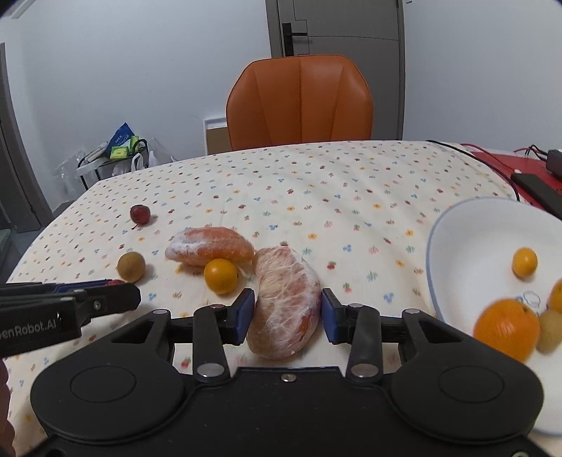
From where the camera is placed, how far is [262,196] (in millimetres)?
292

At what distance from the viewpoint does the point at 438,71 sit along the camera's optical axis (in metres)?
1.029

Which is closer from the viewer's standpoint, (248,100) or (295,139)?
(248,100)

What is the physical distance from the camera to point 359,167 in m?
0.328

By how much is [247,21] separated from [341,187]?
5.364 feet

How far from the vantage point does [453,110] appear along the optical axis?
3.287 feet

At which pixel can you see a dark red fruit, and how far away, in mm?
[140,213], 263 mm

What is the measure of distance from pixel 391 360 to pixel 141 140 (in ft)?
6.597

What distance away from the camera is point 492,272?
15.9cm

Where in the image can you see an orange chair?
(300, 102)

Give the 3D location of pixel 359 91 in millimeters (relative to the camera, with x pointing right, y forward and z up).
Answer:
(217, 705, 432)

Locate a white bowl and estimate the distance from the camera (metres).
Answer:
[467,239], 0.169 metres

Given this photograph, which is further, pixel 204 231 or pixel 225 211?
pixel 225 211

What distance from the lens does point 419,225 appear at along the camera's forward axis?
22.1 cm

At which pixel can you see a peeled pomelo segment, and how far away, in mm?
(286, 303), 125 mm

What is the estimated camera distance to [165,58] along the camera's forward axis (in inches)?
53.23

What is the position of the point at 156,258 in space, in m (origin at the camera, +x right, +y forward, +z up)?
(-0.124, 0.222, -0.025)

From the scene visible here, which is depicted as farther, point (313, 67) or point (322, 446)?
point (313, 67)

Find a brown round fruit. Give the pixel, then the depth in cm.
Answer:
(131, 265), 19.1 cm

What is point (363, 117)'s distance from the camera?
72.4 centimetres

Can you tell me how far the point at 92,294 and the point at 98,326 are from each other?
0.234ft

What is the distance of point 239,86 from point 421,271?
2.723 feet
